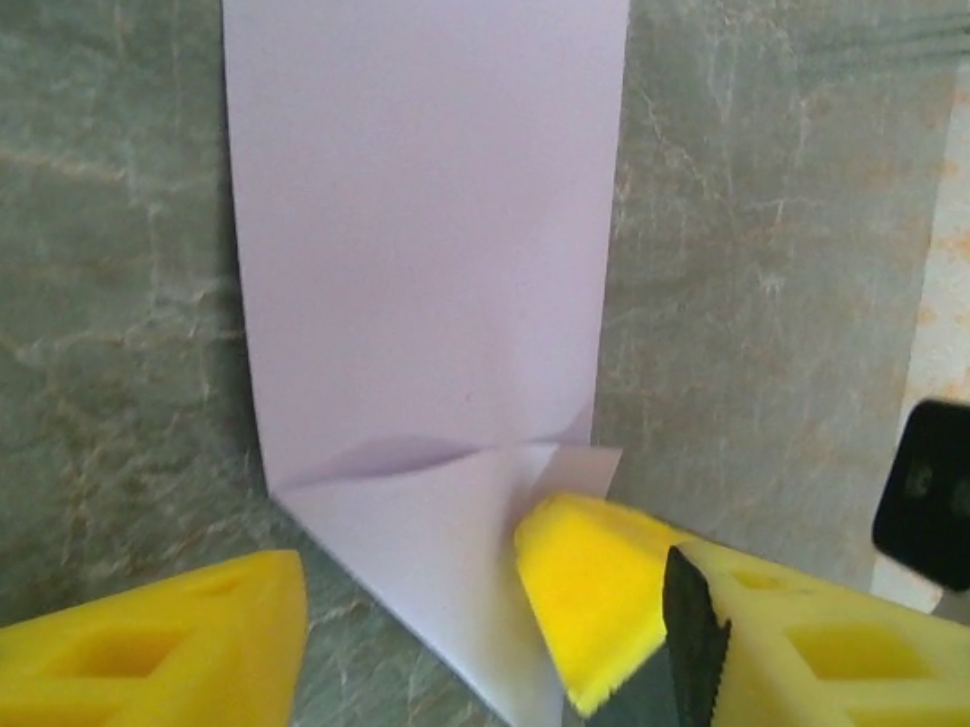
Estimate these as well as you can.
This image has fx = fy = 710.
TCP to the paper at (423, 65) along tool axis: 6.4 cm
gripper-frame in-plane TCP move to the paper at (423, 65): left 1.1 cm, up 5.8 cm
